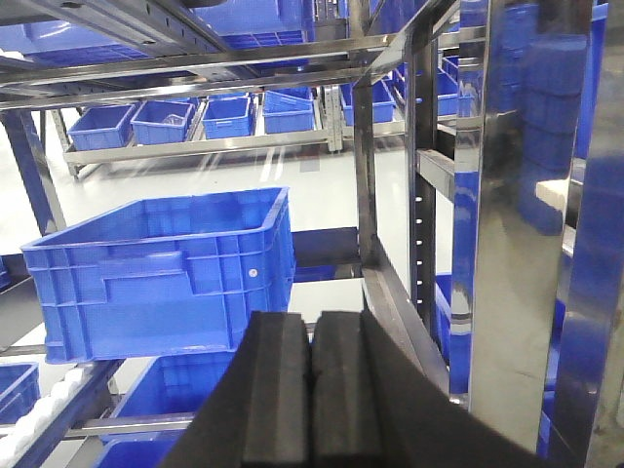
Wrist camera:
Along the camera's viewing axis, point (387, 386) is 8 cm out.
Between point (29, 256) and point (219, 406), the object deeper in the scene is point (29, 256).
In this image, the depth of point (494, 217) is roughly 21 cm.
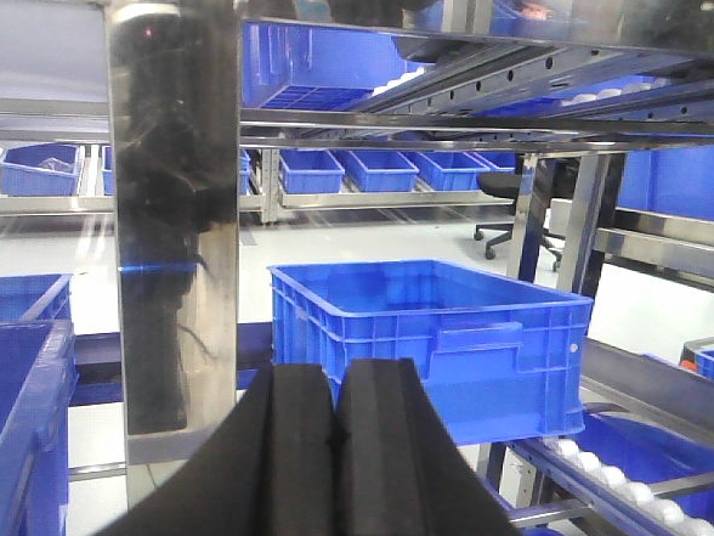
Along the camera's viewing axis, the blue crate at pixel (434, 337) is 66 cm out.
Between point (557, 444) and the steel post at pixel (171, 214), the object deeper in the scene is point (557, 444).
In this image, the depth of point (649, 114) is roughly 65 cm.
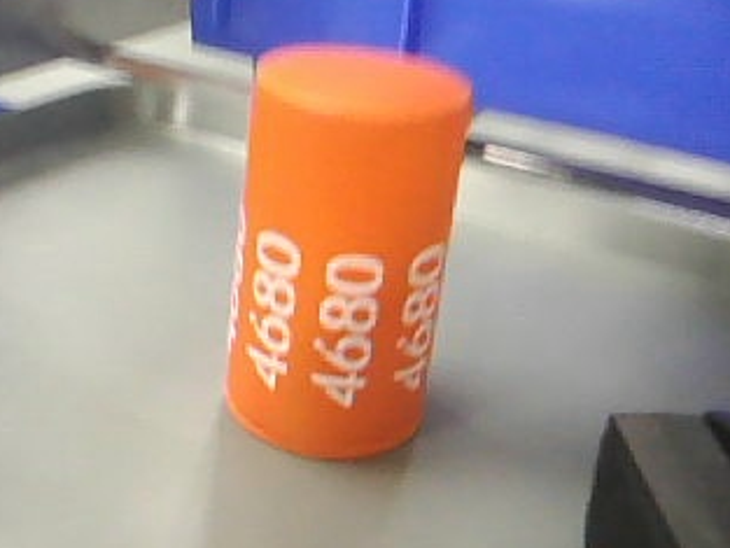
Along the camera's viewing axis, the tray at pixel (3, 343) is 29 cm out.
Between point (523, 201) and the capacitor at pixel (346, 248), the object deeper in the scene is point (523, 201).
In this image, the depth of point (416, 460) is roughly 27 cm.
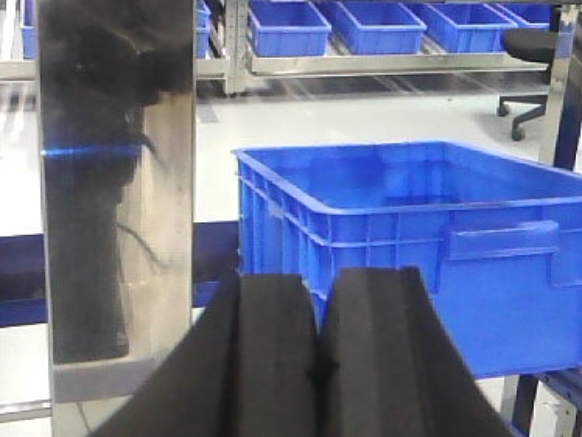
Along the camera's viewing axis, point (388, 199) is 107 cm out.
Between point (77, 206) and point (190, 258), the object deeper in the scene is point (190, 258).
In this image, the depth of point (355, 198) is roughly 106 cm.
